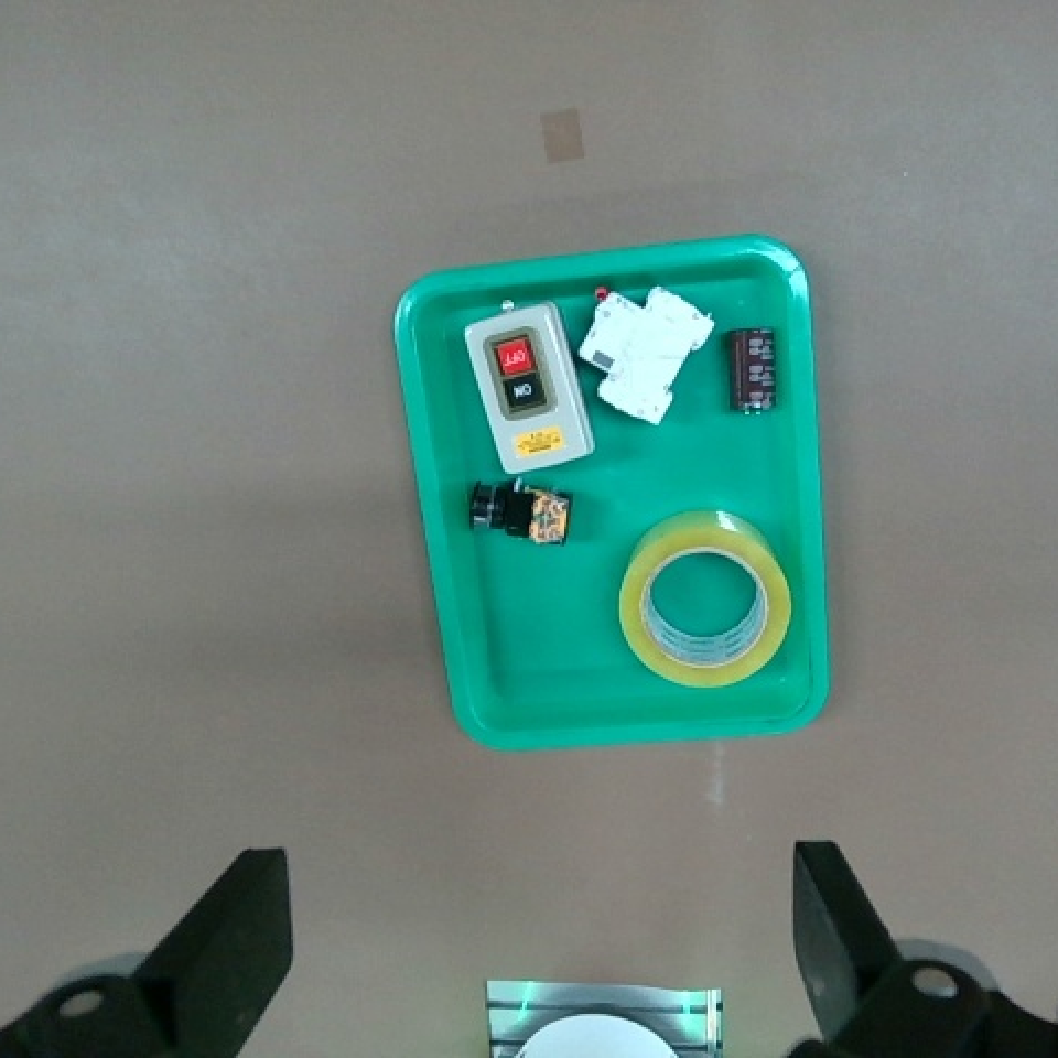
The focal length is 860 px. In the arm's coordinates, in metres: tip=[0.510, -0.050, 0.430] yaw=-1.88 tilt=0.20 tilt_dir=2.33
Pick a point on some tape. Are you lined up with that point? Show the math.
Tape: pixel (688, 660)
Where the gripper would land: (644, 465)
Offset right in the picture ≈ 0.031 m
Offset up in the picture ≈ -0.122 m
Picture right, in the arm's axes = (cos(yaw), sin(yaw)) = (cos(-1.88), sin(-1.88)) = (-0.304, -0.953)
Picture up, in the arm's axes = (-sin(yaw), cos(yaw)) = (0.953, -0.304)
Move = offset right × picture right + offset up × picture up = 0.031 × (-0.304, -0.953) + (-0.122) × (0.953, -0.304) = (-0.126, 0.008) m
New position = tip + move = (0.510, -0.050) + (-0.126, 0.008) = (0.384, -0.042) m
Distance to move = √((-0.126)² + 0.008²) = 0.126 m
Lined up (within 0.02 m)? 0.126 ≥ 0.02, so no
